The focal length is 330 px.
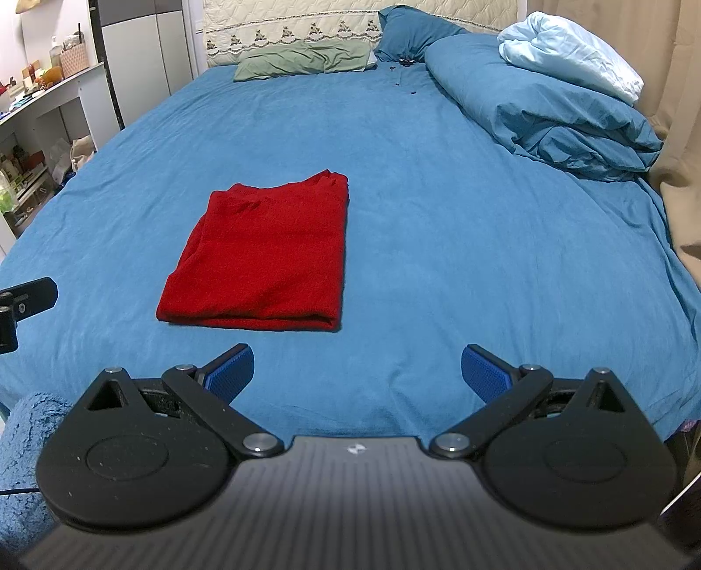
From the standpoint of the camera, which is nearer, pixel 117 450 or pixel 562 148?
pixel 117 450

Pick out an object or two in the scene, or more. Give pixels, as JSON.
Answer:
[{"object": "blue bedsheet", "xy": [438, 219]}, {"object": "red garment", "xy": [262, 254]}]

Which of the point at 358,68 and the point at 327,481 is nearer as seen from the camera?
the point at 327,481

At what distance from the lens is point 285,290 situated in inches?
14.66

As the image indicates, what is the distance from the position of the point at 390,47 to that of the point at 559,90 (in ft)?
3.967

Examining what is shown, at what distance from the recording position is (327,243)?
0.430 metres

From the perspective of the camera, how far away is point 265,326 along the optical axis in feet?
1.159

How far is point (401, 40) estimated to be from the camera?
1.310m

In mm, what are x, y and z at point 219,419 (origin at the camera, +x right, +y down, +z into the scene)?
(-32, 31, 68)

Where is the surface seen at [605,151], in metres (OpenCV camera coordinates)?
(0.555, -0.307, 0.523)

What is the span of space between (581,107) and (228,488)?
805mm

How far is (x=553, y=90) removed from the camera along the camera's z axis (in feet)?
1.681

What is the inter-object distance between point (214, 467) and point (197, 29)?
7.351ft

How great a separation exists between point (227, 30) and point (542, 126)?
173.7 cm

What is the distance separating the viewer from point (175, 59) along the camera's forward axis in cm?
127.6

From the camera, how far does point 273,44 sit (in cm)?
136.6

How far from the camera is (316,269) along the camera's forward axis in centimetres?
39.7

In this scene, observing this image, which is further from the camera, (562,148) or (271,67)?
(271,67)
